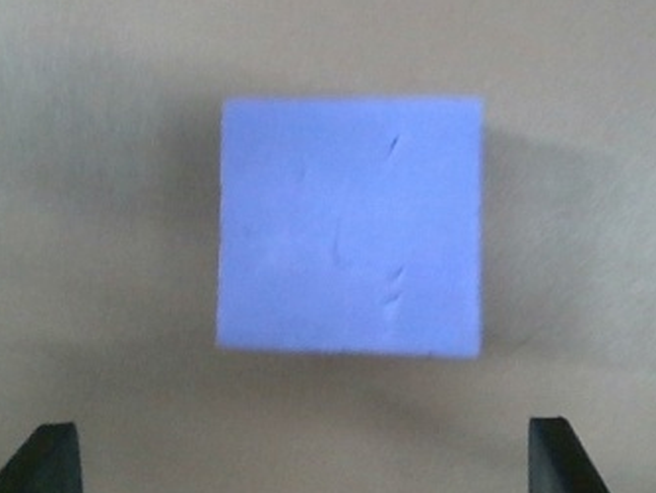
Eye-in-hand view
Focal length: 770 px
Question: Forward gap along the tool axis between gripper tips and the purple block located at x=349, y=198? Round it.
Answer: I'd say 2 cm.

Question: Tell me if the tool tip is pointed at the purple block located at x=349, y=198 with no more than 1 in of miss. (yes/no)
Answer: No.

